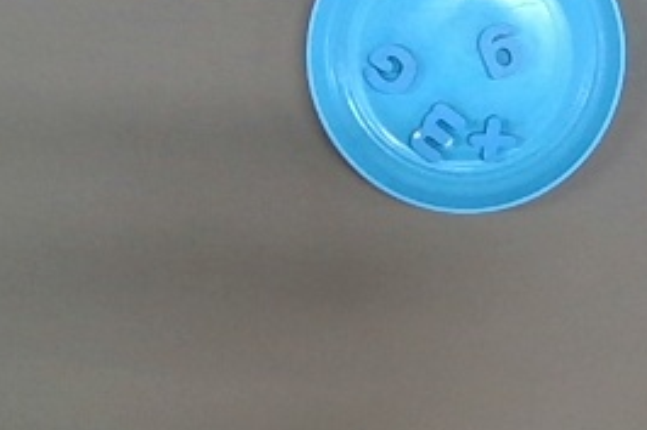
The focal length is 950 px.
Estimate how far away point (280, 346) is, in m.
0.65
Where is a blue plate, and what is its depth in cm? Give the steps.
Location: (463, 59)
Opposite edges: (307, 54), (623, 54)
Apparent size = 623 − 307 = 316 px
Actual size ≈ 19.7 cm
Depth = focal length × actual size ÷ apparent size = 950 × 19.7 ÷ 316 = 59.2 cm
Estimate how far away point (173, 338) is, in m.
0.65
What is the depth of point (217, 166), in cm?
62.6
